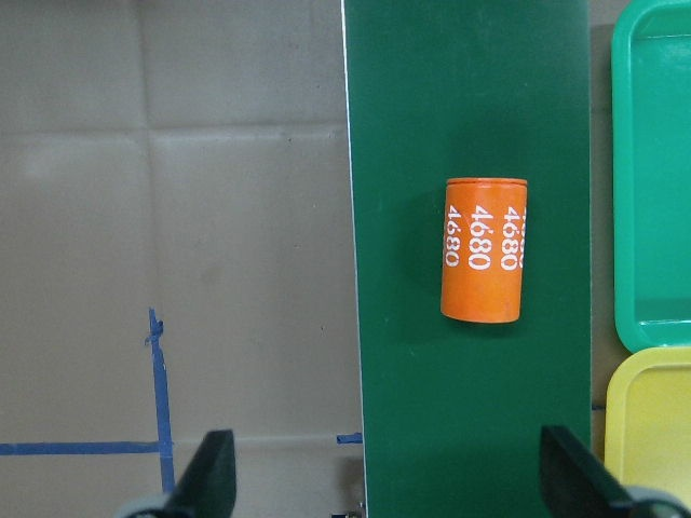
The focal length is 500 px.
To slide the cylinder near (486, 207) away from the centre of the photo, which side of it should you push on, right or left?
left
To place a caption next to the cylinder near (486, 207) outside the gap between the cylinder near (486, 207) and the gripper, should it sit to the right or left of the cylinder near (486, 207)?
right
